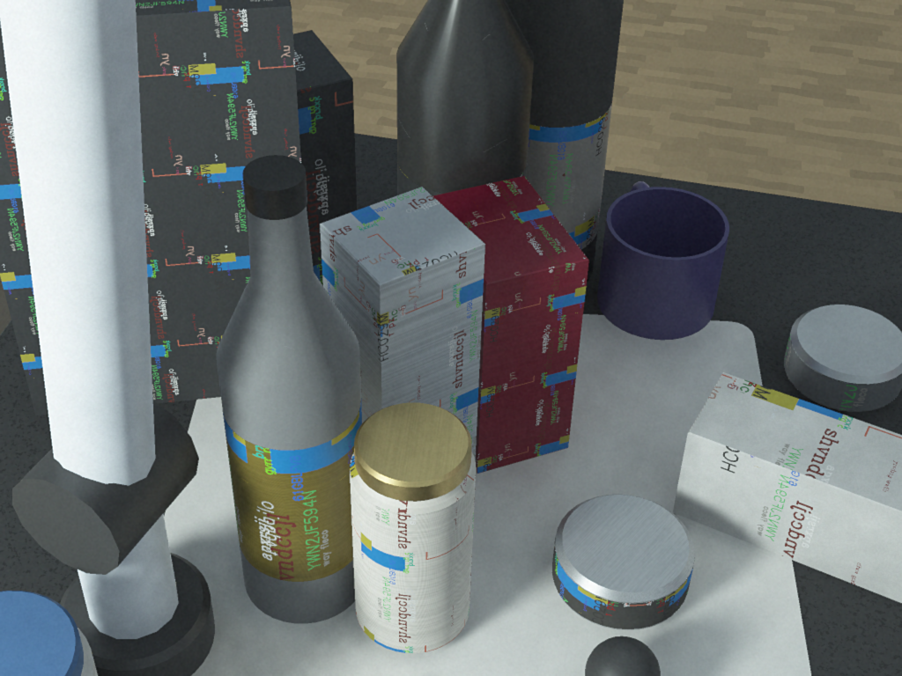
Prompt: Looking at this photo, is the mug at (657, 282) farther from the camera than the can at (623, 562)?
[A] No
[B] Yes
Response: [B] Yes

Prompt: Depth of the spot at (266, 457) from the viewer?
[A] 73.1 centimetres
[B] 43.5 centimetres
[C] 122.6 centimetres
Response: [A] 73.1 centimetres

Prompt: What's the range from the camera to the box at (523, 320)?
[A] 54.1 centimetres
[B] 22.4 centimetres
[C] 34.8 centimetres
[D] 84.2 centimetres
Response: [D] 84.2 centimetres

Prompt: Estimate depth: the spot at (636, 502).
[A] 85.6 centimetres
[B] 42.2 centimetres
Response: [A] 85.6 centimetres

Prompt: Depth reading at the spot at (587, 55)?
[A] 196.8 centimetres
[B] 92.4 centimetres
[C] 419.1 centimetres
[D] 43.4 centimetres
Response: [B] 92.4 centimetres

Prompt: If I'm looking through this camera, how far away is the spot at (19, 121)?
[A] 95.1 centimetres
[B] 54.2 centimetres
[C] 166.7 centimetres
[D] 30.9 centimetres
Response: [B] 54.2 centimetres

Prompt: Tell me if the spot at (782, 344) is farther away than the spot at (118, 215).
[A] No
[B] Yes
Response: [B] Yes

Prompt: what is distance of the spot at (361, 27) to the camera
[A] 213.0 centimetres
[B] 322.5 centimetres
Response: [B] 322.5 centimetres

